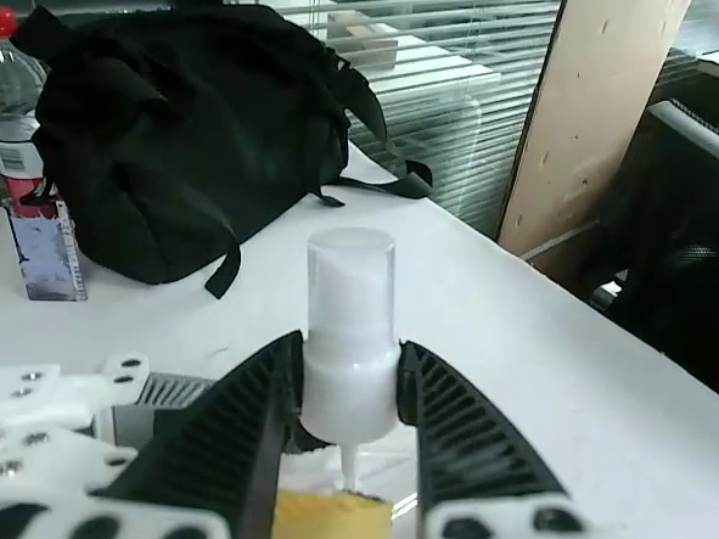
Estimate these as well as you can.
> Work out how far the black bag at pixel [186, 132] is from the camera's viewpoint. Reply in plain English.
The black bag at pixel [186, 132] sits about 54.2 cm away.
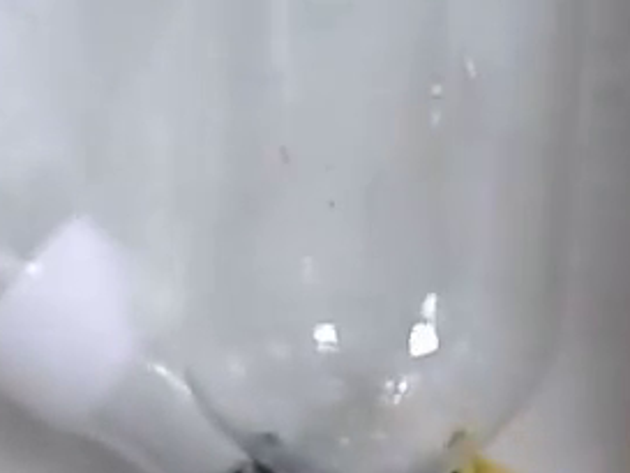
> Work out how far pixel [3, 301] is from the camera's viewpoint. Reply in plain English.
Pixel [3, 301] sits about 14.5 cm away.
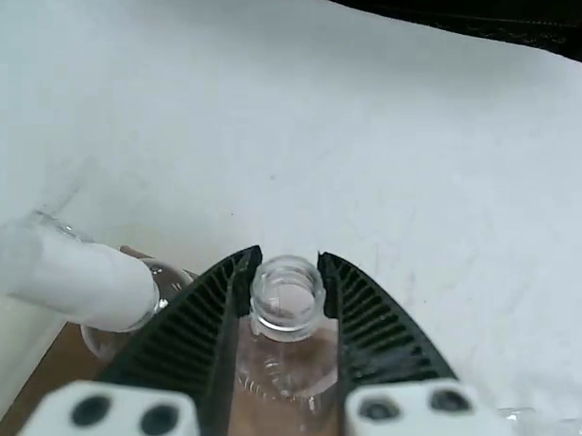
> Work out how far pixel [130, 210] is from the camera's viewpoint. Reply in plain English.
Pixel [130, 210] sits about 27.8 cm away.
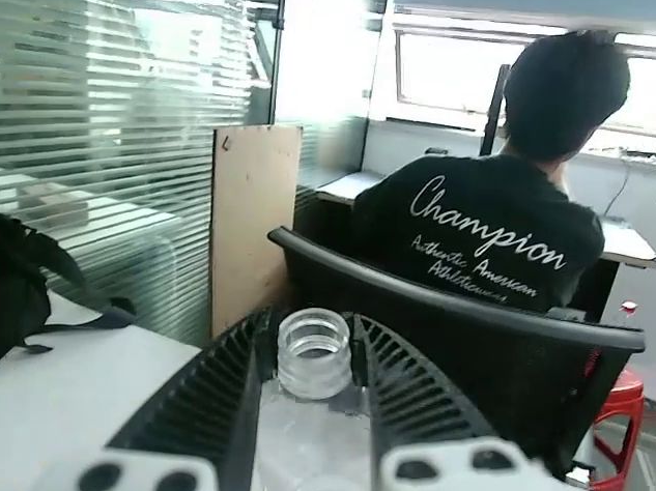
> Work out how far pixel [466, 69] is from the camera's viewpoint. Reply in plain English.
Pixel [466, 69] sits about 234.9 cm away.
